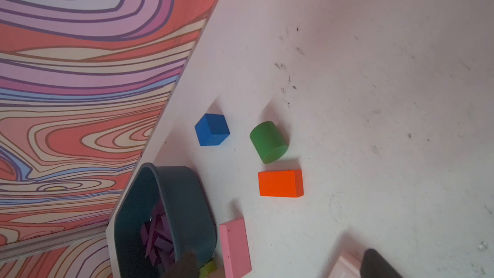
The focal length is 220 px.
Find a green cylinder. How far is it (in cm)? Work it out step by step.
Location: (269, 142)
Edge pixels: (255, 148), (281, 134)
Apparent size = sqrt((281 - 255)^2 + (148 - 134)^2) = 30 px
Real size: about 2.9 cm
Depth = focal length * real size / apparent size = 220 * 2.9 / 30 = 21.3 cm
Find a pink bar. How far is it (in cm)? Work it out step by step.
Location: (233, 232)
Edge pixels: (222, 252), (248, 248)
Apparent size = sqrt((248 - 222)^2 + (252 - 248)^2) = 26 px
Real size: about 3.1 cm
Depth = focal length * real size / apparent size = 220 * 3.1 / 26 = 26.2 cm
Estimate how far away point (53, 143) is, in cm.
41.8
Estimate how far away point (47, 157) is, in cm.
43.8
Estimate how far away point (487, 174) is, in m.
0.136
